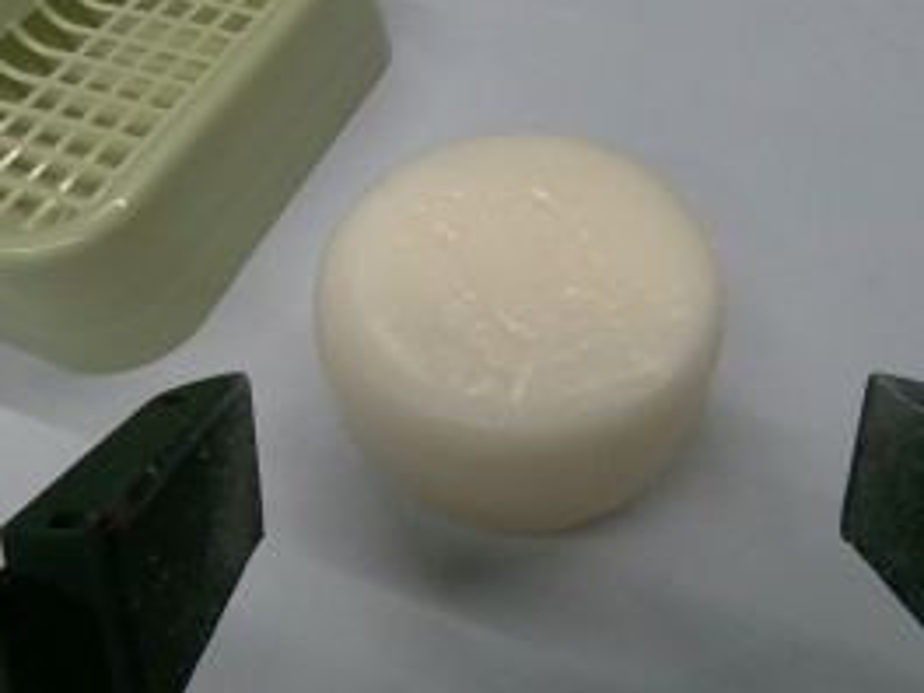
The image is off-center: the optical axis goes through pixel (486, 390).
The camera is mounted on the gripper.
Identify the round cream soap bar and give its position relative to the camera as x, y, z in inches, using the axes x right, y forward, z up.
(0.2, 4.3, 0.4)
